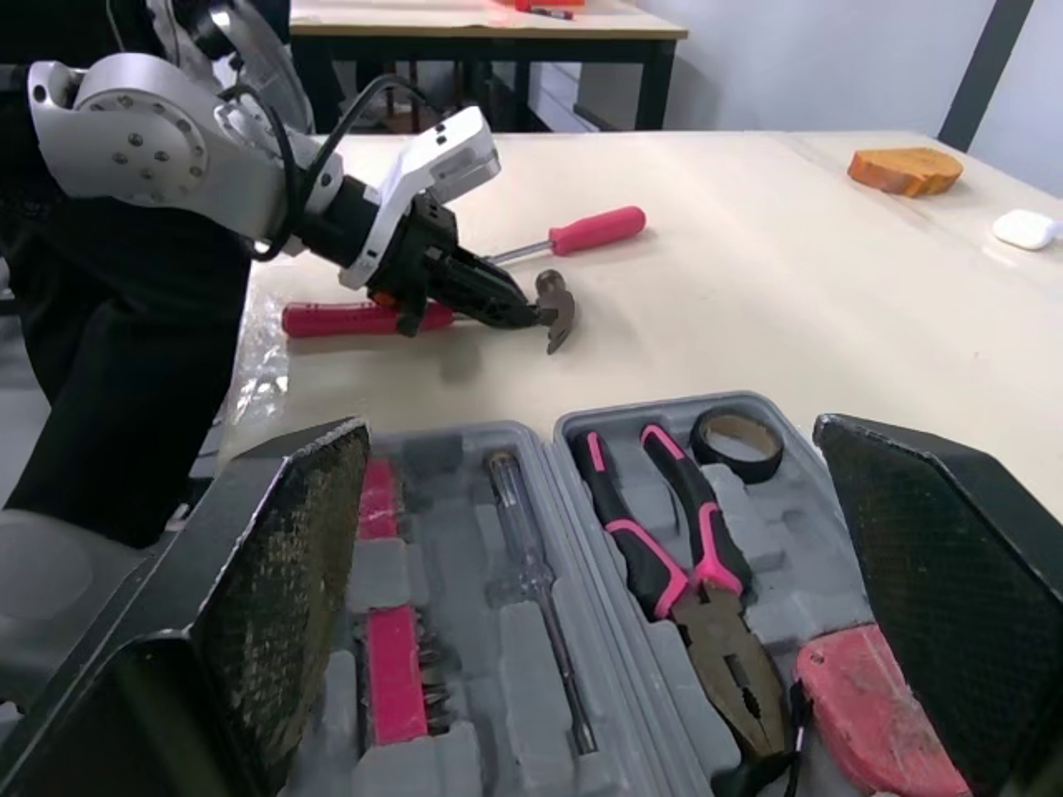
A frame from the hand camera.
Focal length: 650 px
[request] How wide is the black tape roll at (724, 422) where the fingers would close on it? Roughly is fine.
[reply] approx. 42 mm
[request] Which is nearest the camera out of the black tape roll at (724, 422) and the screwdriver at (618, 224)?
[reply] the black tape roll
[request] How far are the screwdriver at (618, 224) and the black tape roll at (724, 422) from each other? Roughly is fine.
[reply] approx. 230 mm
